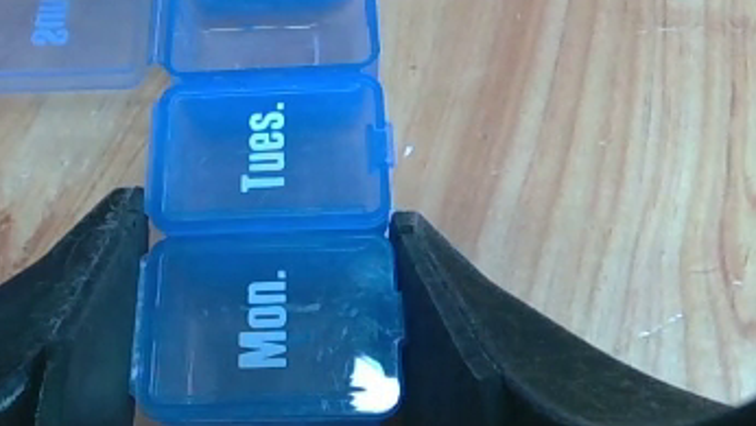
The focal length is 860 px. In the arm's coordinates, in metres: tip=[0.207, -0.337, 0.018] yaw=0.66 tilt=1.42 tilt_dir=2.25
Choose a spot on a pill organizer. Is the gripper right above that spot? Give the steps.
Pill organizer: at (272, 330)
Where the gripper would land: (284, 220)
Error right in the image ≈ 0.000 m
Error up in the image ≈ -0.024 m
Image right, in the arm's axes = (cos(yaw), sin(yaw)) = (cos(0.66), sin(0.66)) = (0.790, 0.613)
Image up, in the arm's axes = (-sin(yaw), cos(yaw)) = (-0.613, 0.790)
Move = error right * image right + error up * image up = 0.000 * (0.790, 0.613) + (-0.024) * (-0.613, 0.790) = (0.015, -0.019) m
Goal = tip + move = (0.207, -0.337) + (0.015, -0.019) = (0.222, -0.356) m
Length of the move = sqrt(0.015^2 + (-0.019)^2) = 0.024 m
Lined up (within 0.02 m)? 0.024 >= 0.02, so no
